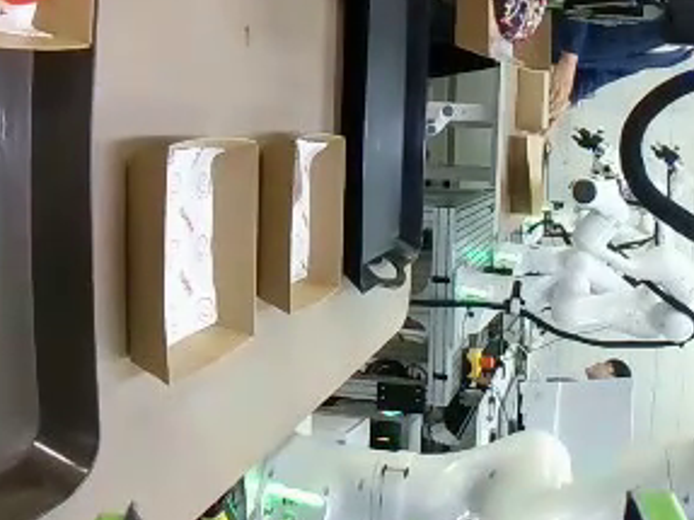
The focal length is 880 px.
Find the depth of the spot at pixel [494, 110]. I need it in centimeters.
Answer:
I'd estimate 279.1 cm.
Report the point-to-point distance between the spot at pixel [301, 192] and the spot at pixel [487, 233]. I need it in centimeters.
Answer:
They're about 219.1 cm apart.
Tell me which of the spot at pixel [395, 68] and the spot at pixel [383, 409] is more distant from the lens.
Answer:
I think the spot at pixel [383, 409].
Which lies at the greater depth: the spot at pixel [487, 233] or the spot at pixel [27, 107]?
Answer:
The farther one is the spot at pixel [487, 233].
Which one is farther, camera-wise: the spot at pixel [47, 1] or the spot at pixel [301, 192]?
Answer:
I think the spot at pixel [301, 192].
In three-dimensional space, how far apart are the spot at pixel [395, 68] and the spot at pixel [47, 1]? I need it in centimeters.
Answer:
It comes to 70.2 cm.
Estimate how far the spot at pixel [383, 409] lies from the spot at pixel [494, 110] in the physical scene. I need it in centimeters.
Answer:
My estimate is 105.0 cm.
